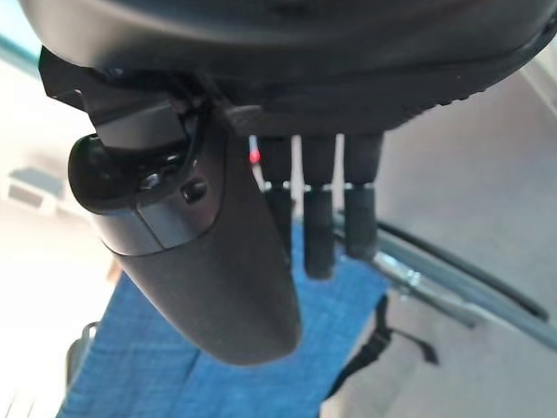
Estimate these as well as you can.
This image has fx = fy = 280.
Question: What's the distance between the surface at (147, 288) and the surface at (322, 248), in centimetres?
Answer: Approx. 7.5 centimetres.

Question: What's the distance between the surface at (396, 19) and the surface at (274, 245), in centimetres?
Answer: Approx. 5.7 centimetres.

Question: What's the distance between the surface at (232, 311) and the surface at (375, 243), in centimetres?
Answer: Approx. 8.1 centimetres.

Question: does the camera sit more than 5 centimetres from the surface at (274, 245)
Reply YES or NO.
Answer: YES.

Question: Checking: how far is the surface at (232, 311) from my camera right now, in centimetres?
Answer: Approx. 7.5 centimetres.

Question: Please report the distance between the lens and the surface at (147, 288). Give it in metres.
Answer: Approx. 0.071 metres.

